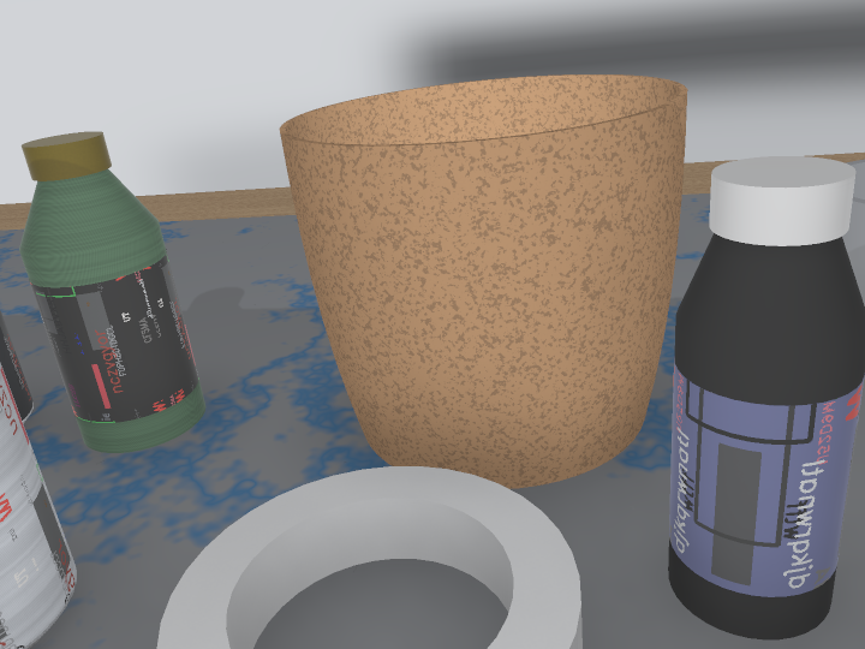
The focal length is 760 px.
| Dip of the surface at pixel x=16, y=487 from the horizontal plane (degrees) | 90 |
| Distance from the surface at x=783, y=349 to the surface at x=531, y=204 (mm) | 81 |
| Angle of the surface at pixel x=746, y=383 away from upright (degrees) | 0 |
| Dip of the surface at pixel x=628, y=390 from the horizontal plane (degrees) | 81 |
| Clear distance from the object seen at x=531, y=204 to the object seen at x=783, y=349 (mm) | 36 |
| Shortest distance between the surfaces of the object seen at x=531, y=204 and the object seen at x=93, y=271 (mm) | 64 |
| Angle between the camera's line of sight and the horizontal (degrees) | 24 |
